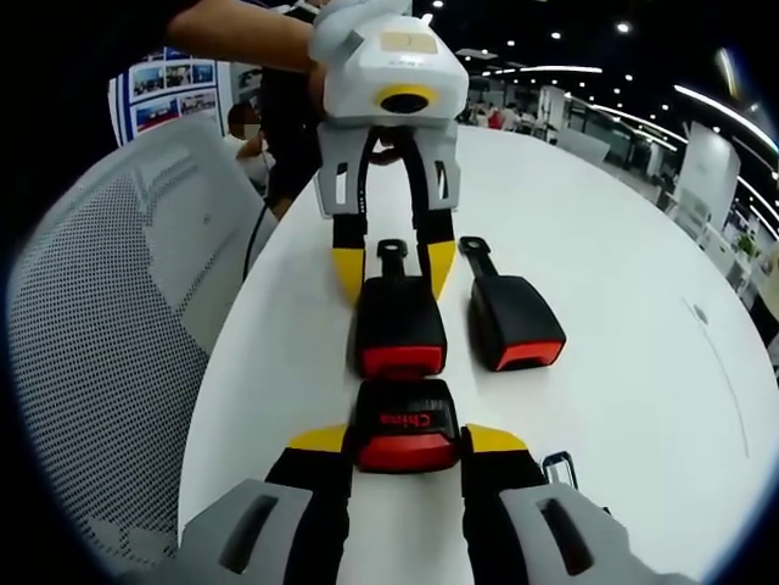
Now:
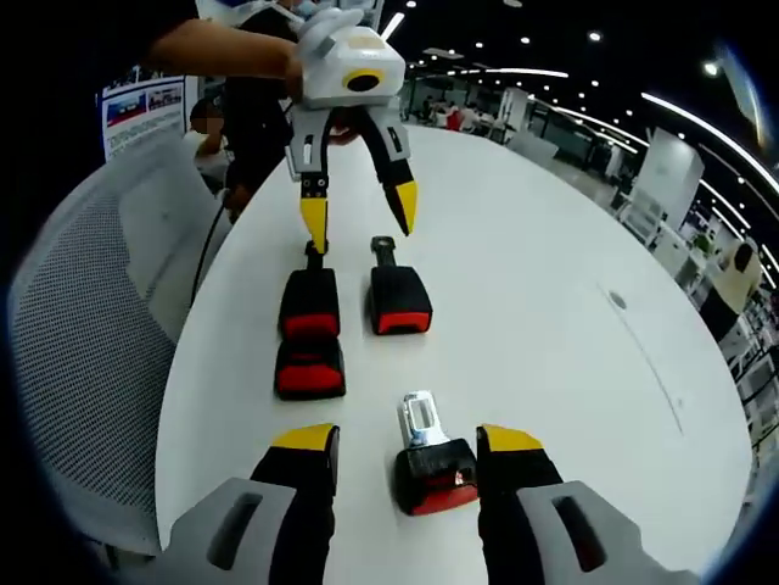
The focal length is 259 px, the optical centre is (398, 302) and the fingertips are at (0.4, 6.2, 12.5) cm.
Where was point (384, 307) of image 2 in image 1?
[504, 336]
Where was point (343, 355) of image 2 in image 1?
[454, 405]
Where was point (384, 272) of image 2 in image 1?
[490, 285]
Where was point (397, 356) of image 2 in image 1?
[518, 398]
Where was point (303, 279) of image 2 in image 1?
[381, 292]
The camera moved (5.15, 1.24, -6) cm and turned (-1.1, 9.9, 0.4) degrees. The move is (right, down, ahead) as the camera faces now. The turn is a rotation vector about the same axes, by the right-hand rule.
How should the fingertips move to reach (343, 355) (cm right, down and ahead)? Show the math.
In image 1: (454, 405)
Lens distortion: small
Without the rotation = (454, 405) rotated by (1.1, -9.9, -0.4) degrees = (409, 397)
Shift in x = 409 - 343 = 66 px
Pixels from centre = 409 - 398 = 11 px
Depth = (focal length * move right - pixels from centre * move ahead) / shift = (259 * 5.15 - 11 * (-6)) / 66 = (1333.85 - (-66)) / 66 = 1399.85 / 66 = 21.2 cm
Right of the camera ≈ -4.6 cm
Down from the camera ≈ 4.5 cm
Offset = (right, down, depth) - fingertips = (-4.6, 4.5, 21.2) - (0.4, 6.2, 12.5) = (-5.0, -1.7, 8.7) cm
Would the fingertips close on that exact spot? no
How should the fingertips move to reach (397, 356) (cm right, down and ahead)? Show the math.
In image 1: (518, 398)
Lens distortion: too large to triangulate
Estimated depth ≈ 21.7 cm
Right of the camera = (x - centre x) * depth / focal length = (397 - 398) * 21.7 / 259 = -0.1 cm
Down from the camera = (y - centre y) * depth / focal length = (356 - 302) * 21.7 / 259 = 4.5 cm
Offset = (right, down, depth) - fingertips = (-0.1, 4.5, 21.7) - (0.4, 6.2, 12.5) = (-0.5, -1.7, 9.2) cm
Would the fingertips close on that exact spot? no
